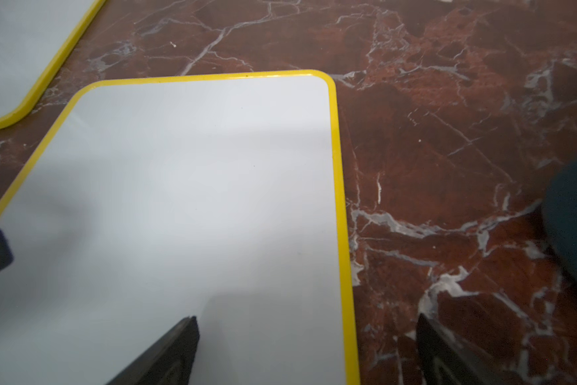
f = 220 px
Question: Which one, up or down in the camera frame, makes the tool point straight at the whiteboard seen at (174, 211)?
Answer: up

Question: The gripper must shift which way to line up with the whiteboard seen at (174, 211), left or right?
Answer: left

Question: Tell me whether the jaws would still fall short of the whiteboard seen at (174, 211) once pushed 3.2 cm along their axis. Write 1 for yes and 0 for no.
Answer: 1

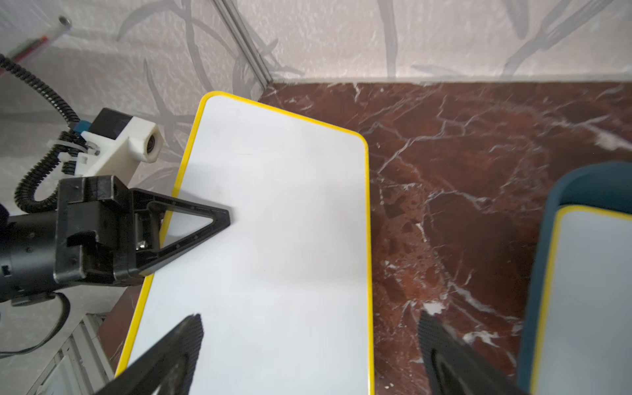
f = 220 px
Question: The gripper must shift which way to line up with the whiteboard seen at (275, 280), left or right?
Answer: left

Question: Tell me whether the jaws would still fall short of the whiteboard seen at (275, 280) once pushed 4 cm along their axis. Write 1 for yes and 0 for no.
Answer: 1

